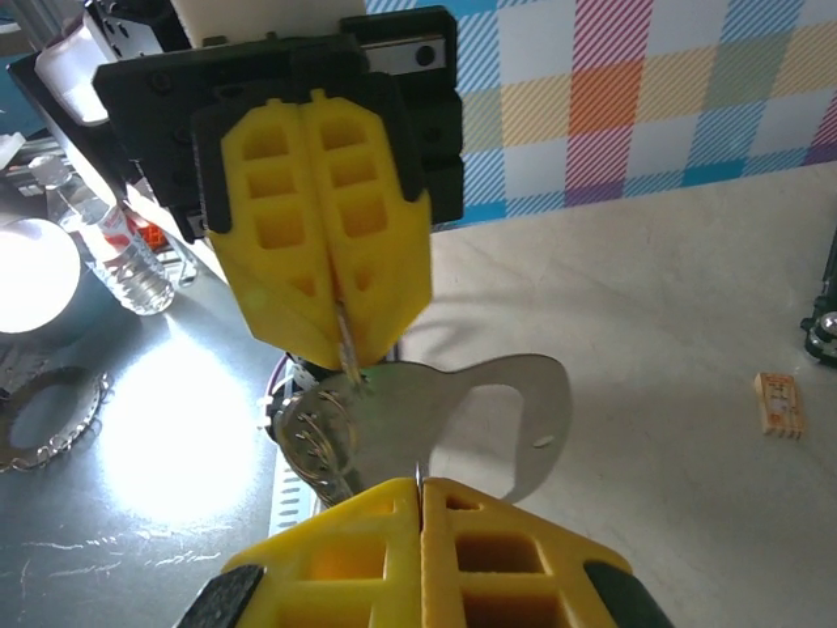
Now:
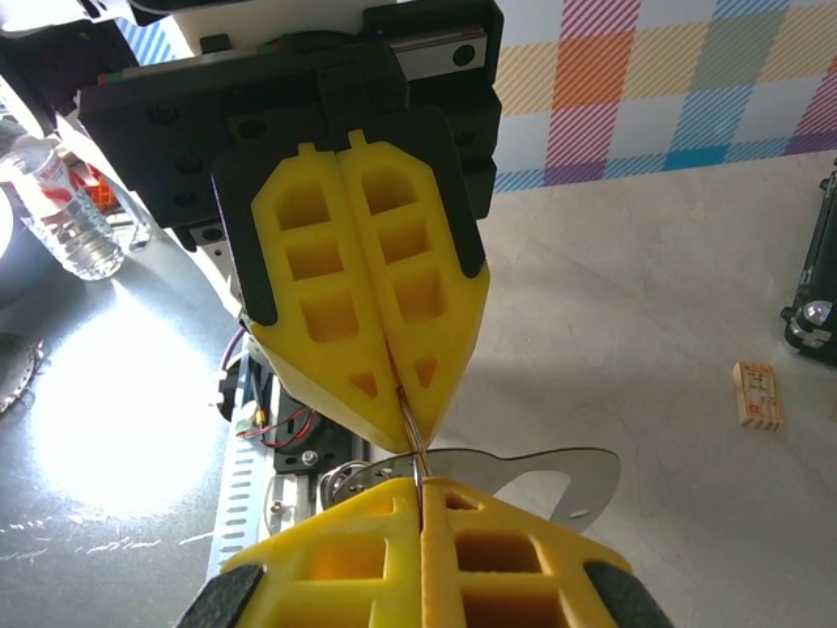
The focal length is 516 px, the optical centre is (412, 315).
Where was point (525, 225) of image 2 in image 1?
[546, 247]
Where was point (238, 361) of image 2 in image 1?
[282, 386]
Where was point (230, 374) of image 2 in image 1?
[275, 398]
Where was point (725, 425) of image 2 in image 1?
[747, 435]
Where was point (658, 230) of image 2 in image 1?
[677, 247]
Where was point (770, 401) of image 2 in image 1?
[792, 410]
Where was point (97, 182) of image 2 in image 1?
[147, 224]
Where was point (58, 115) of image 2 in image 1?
[126, 178]
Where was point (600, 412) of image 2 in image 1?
[625, 425]
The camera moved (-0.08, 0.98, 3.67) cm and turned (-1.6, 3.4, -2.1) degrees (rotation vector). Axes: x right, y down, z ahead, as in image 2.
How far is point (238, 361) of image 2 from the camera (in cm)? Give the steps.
In image 1: (282, 386)
Lens distortion: small
With the camera's turn undone = (282, 386) rotated by (1.6, -3.4, 2.1) degrees = (247, 367)
Disparity in x = 247 - 238 = 9 px, too small to triangulate
Depth ≈ 54.9 cm
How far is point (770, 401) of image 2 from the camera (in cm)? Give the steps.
In image 1: (792, 410)
Lens distortion: small
With the camera's turn undone = (792, 410) rotated by (1.6, -3.4, 2.1) degrees = (742, 404)
Disparity in x = 742 - 770 = -28 px
Pixels from centre = 742 - 412 = 330 px
Depth = (focal length * move right - pixels from centre * move ahead) / disparity = (516 * (-0.08) - 330 * 3.67) / (-28) = (-41.28 - 1211.1) / (-28) = -1252.38 / (-28) = 44.7 cm
